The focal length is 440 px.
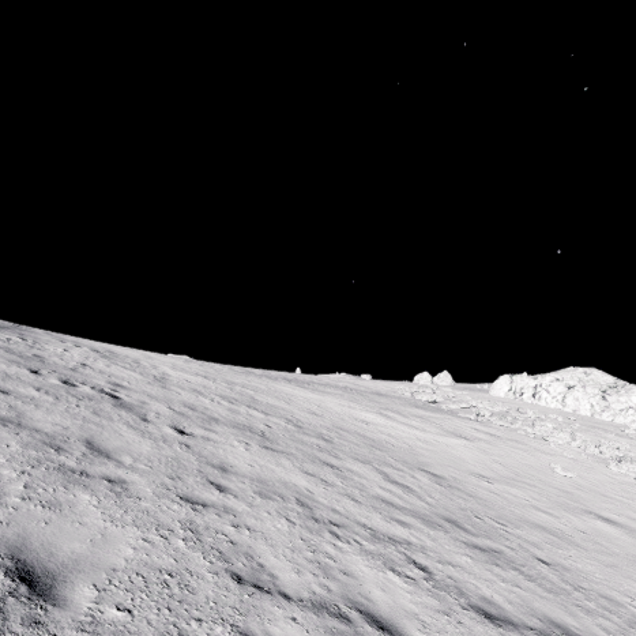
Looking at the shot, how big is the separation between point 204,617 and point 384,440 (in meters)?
14.3

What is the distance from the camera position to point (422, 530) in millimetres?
9589

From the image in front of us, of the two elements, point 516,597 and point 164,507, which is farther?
point 516,597

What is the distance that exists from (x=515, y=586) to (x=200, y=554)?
626 centimetres

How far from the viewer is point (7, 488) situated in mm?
6041

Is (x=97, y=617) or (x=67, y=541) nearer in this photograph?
(x=97, y=617)

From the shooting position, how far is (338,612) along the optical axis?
5.60 meters

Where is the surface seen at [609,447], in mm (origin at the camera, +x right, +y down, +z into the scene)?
(17751, 7994, 24812)

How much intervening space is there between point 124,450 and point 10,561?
4.36 m

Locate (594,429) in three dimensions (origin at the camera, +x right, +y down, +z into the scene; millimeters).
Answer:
(20739, 8519, 30687)

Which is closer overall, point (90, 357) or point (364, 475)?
point (364, 475)

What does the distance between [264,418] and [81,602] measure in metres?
12.2

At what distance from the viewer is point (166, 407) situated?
13.7 meters

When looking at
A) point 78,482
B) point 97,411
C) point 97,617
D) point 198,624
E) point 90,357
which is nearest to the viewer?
point 97,617

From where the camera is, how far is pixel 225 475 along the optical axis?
30.3 ft

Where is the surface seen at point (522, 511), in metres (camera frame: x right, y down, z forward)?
(6.63, 6.32, 13.37)

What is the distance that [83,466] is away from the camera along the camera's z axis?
7547 mm

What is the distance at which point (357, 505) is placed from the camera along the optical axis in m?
9.93

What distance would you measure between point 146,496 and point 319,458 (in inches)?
263

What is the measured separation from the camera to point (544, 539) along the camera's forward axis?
37.2 ft

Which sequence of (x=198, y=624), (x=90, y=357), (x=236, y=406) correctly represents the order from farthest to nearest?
(x=90, y=357) > (x=236, y=406) > (x=198, y=624)

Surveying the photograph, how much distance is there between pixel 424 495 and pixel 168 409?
809 centimetres

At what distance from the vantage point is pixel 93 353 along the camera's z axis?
21911 millimetres
